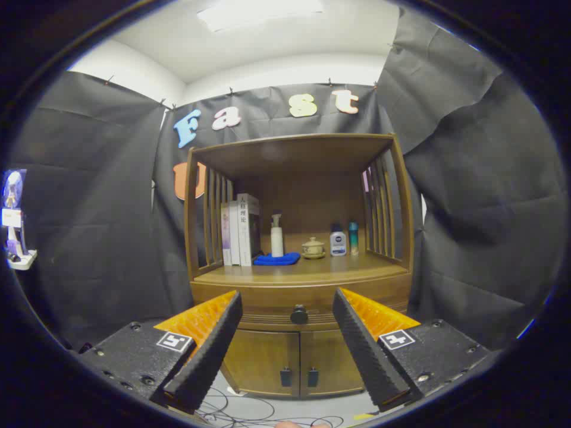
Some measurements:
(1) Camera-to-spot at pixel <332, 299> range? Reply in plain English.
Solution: 37.2 cm or so.
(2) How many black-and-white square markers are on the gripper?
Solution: Two
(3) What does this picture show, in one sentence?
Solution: A wide-angle view past two gripper fingers shows a wooden cabinet with books, bottles and a blue cloth on its shelf, surrounded by dark sheeting.
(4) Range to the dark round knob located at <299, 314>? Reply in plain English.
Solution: The camera is 33.6 cm from the dark round knob located at <299, 314>.
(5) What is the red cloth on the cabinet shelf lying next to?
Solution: The cloth on the shelf is blue, not red, and it lies next to the white books.
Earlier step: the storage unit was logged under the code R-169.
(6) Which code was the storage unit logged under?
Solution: R-169
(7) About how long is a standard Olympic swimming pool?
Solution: 50 metres
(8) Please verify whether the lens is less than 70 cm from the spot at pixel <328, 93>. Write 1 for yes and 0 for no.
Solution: 0
